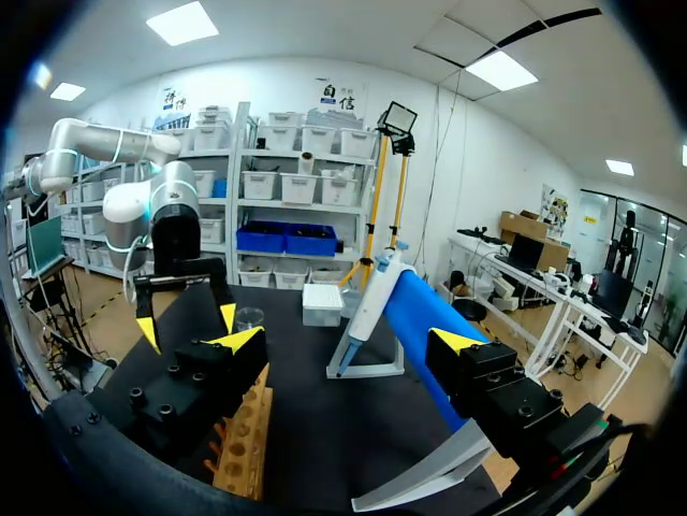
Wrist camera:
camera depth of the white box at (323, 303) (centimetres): 57.7
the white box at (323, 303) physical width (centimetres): 10.2
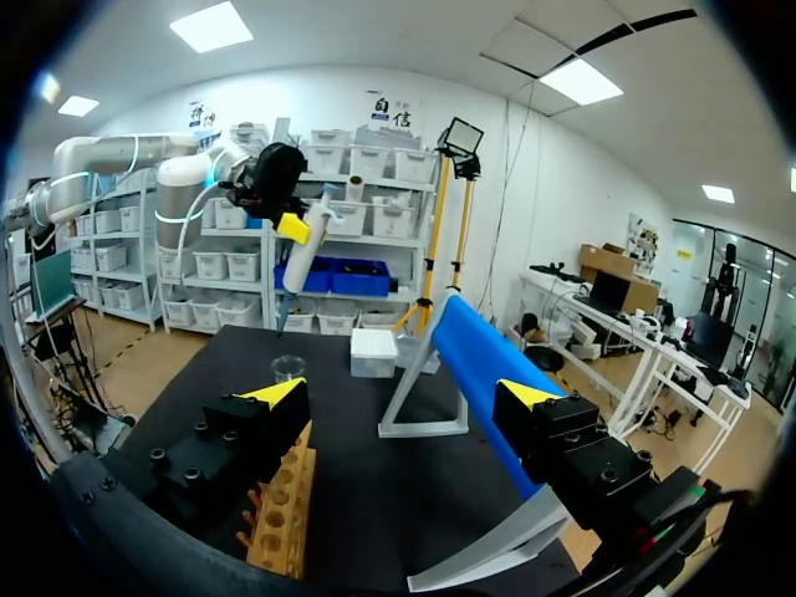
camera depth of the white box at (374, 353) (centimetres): 56.9
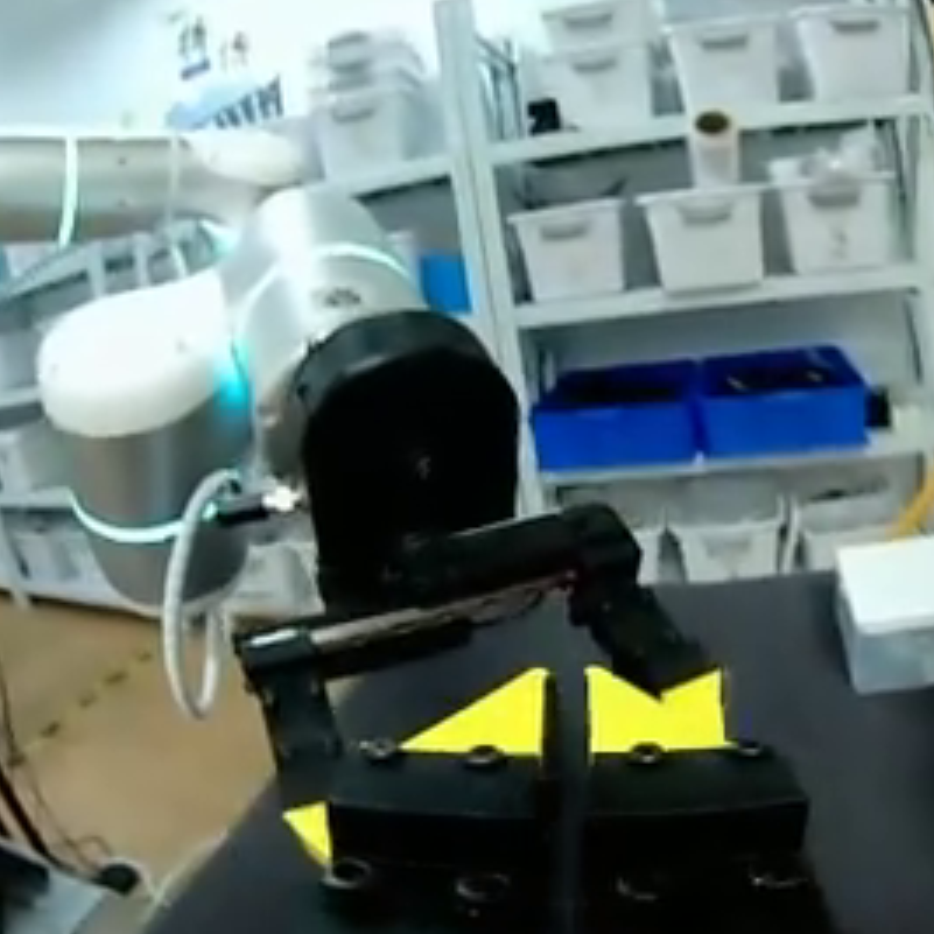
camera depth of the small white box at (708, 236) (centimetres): 165.5
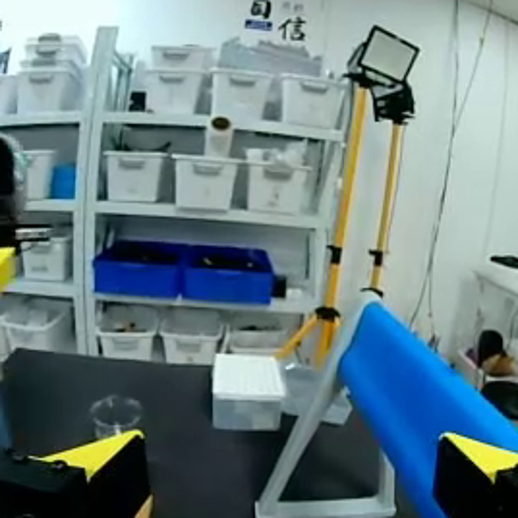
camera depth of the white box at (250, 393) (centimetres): 56.9
